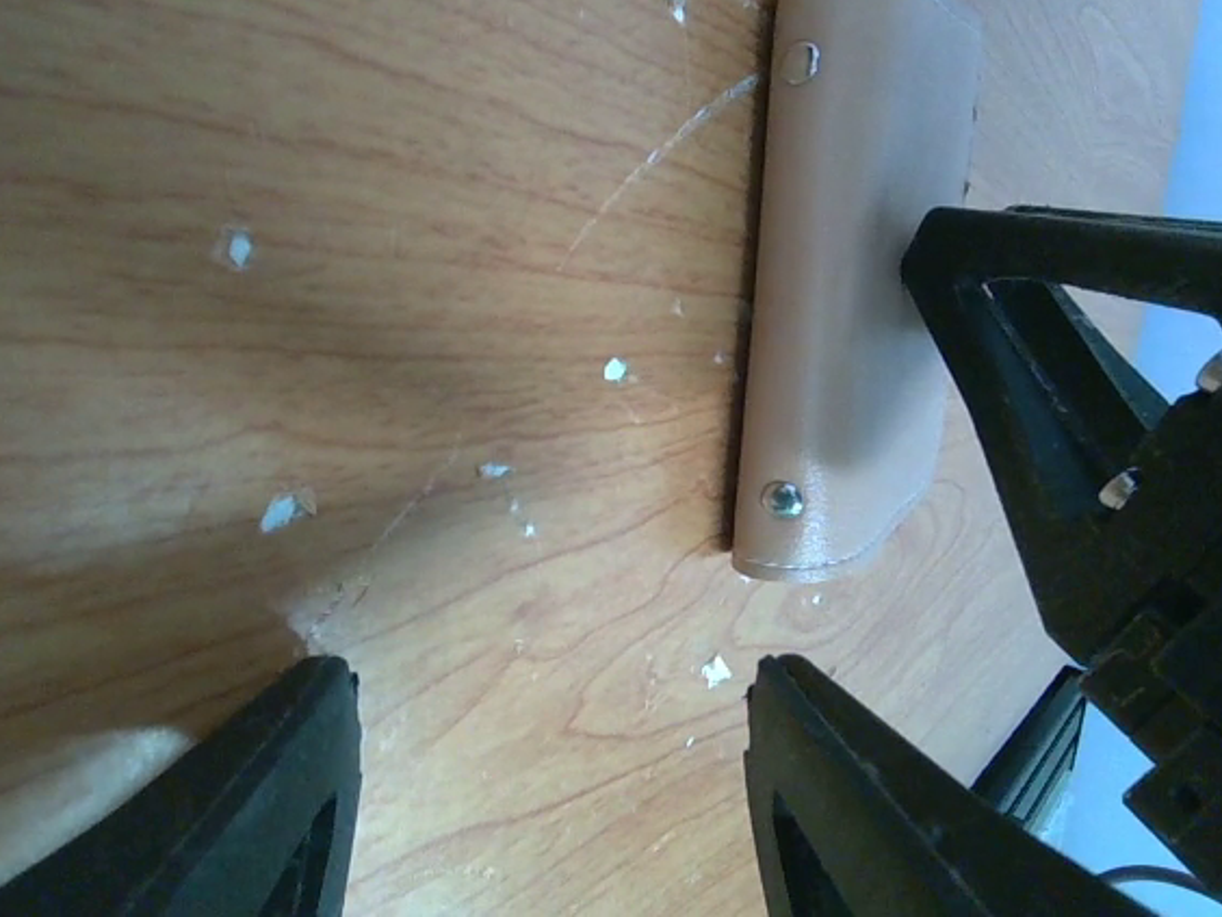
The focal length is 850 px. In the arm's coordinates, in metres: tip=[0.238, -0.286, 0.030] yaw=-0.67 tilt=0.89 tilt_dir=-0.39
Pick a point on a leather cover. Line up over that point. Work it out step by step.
Leather cover: pixel (878, 50)
Going straight down, the gripper lands at: (429, 651)
Offset right in the image ≈ 0.082 m
Offset up in the image ≈ 0.080 m
Image right, in the arm's axes = (cos(yaw), sin(yaw)) = (cos(-0.67), sin(-0.67)) = (0.784, -0.621)
Image up, in the arm's axes = (-sin(yaw), cos(yaw)) = (0.621, 0.784)
Move = offset right · image right + offset up · image up = 0.082 · (0.784, -0.621) + 0.080 · (0.621, 0.784) = (0.114, 0.012) m
Goal = tip + move = (0.238, -0.286) + (0.114, 0.012) = (0.352, -0.274) m
Distance to move = √(0.114² + 0.012²) = 0.115 m
Lined up before the move (within 0.02 m)? 0.115 ≥ 0.02, so no
